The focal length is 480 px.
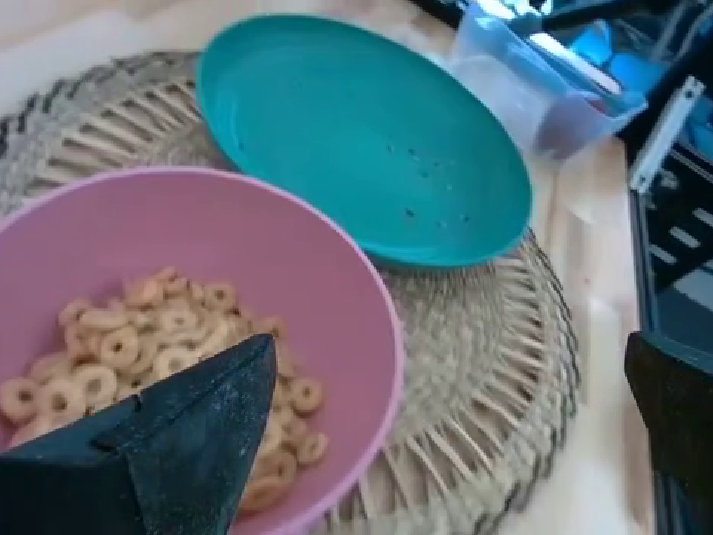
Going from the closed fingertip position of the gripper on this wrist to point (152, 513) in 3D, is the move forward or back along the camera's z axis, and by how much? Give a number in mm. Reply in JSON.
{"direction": "back", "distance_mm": 40}

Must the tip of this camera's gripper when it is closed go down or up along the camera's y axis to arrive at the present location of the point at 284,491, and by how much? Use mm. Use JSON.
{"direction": "down", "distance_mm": 66}

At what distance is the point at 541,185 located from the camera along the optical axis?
1.581 feet

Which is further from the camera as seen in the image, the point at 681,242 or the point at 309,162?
the point at 681,242

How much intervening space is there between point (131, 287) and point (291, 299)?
70 mm

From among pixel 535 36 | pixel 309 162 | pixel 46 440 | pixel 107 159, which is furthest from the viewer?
pixel 535 36

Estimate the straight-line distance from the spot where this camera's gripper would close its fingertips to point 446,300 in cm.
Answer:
22.4

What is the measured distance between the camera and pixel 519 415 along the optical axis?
0.302 m

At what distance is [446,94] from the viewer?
0.431 meters

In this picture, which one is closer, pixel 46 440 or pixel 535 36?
pixel 46 440

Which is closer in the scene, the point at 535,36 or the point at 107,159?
the point at 107,159

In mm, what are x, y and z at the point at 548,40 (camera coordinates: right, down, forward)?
(266, -314, 641)

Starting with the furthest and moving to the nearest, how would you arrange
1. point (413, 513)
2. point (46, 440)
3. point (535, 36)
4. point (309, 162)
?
point (535, 36) → point (309, 162) → point (413, 513) → point (46, 440)

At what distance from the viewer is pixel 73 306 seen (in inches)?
7.93

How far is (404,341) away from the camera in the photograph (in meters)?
0.297

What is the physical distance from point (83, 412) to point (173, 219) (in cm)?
8.7

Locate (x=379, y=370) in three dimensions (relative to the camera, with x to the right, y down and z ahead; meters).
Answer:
(0.011, 0.046, 0.215)

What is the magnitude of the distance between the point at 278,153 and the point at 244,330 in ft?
0.527

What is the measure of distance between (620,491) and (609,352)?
11.3 cm

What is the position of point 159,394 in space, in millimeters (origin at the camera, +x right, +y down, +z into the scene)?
(-31, 20, 79)

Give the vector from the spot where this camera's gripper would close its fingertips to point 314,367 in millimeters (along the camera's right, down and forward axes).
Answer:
(-42, 27, 123)

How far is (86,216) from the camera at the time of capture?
19.8 cm

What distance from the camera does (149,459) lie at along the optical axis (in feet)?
0.217

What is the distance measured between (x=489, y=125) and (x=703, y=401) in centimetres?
37.8

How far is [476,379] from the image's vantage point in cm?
30.5

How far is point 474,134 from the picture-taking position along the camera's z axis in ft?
1.381

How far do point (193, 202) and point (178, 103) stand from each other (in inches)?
5.85
